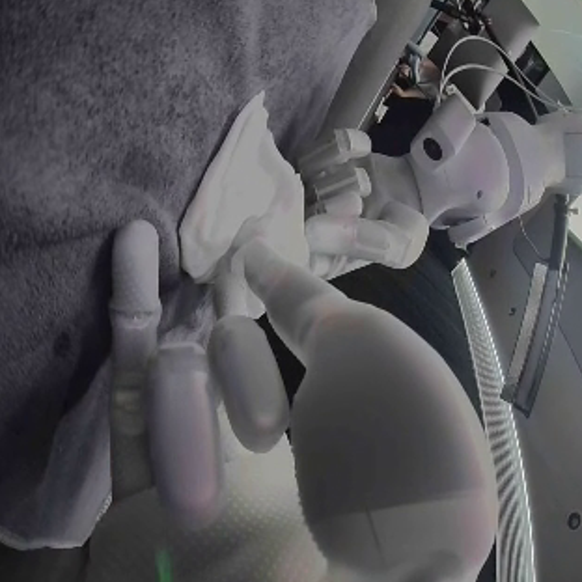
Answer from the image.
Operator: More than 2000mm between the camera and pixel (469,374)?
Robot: No
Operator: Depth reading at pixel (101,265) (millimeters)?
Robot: Somewhere near 73mm.
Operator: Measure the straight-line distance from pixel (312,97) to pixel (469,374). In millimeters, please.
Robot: approx 1759mm
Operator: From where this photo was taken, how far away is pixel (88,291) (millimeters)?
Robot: Its depth is about 72mm.
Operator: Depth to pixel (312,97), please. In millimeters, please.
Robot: Depth: 176mm.
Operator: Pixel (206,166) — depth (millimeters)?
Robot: Maybe 108mm.
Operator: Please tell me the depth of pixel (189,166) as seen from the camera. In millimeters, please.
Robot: Approximately 96mm.
